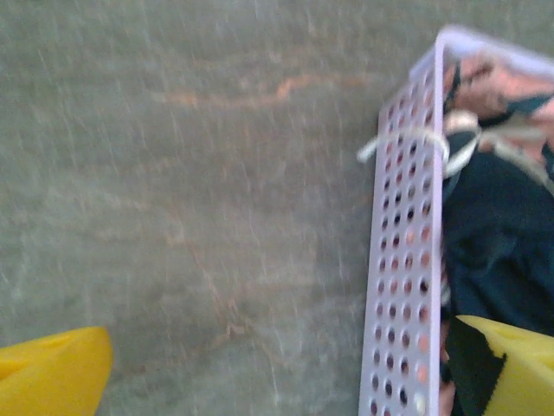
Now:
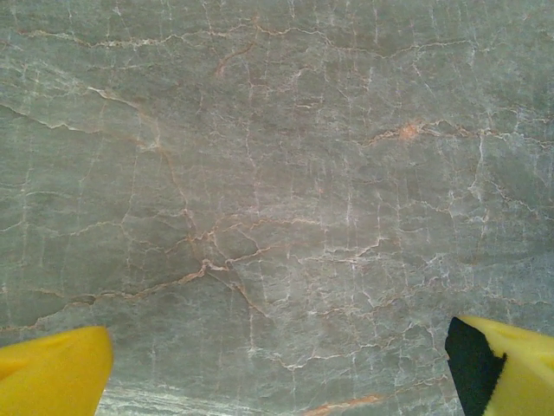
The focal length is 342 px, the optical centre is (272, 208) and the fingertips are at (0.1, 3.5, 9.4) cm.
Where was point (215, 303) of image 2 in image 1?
[242, 360]
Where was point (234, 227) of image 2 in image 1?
[249, 294]
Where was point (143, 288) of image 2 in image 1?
[182, 354]
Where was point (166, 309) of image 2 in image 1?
[203, 370]
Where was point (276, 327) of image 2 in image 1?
[295, 375]
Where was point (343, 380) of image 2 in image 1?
out of view
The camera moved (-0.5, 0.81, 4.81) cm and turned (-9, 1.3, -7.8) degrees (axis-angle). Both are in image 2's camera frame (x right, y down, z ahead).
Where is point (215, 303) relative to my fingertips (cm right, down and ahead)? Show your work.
In image 1: (242, 360)
Lens distortion: small
Without the rotation = (242, 360) rotated by (9, -1.3, 7.8) degrees = (220, 294)
Shift in y = 294 − 303 = -9 px, too small to triangulate
Depth by eye ≈ 17.8 cm
Right of the camera = (x − centre x) × depth ÷ focal length = (215 − 272) × 17.8 ÷ 342 = -3.0 cm
Down from the camera = (y − centre y) × depth ÷ focal length = (303 − 208) × 17.8 ÷ 342 = 4.9 cm
From the fingertips = (right, down, depth) − fingertips = (-3.0, 4.9, 17.8) − (0.1, 3.5, 9.4) = (-3.1, 1.4, 8.4) cm
Would closing now pinch that exact spot? no
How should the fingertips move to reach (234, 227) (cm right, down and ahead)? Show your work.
In image 1: (249, 294)
Lens distortion: small
Without the rotation = (249, 294) rotated by (9, -1.3, 7.8) degrees = (234, 235)
Shift in y = 235 − 227 = 8 px, too small to triangulate
Depth by eye ≈ 18.2 cm
Right of the camera = (x − centre x) × depth ÷ focal length = (234 − 272) × 18.2 ÷ 342 = -2.0 cm
Down from the camera = (y − centre y) × depth ÷ focal length = (227 − 208) × 18.2 ÷ 342 = 1.0 cm
From the fingertips = (right, down, depth) − fingertips = (-2.0, 1.0, 18.2) − (0.1, 3.5, 9.4) = (-2.1, -2.5, 8.8) cm
Would closing now pinch that exact spot? no
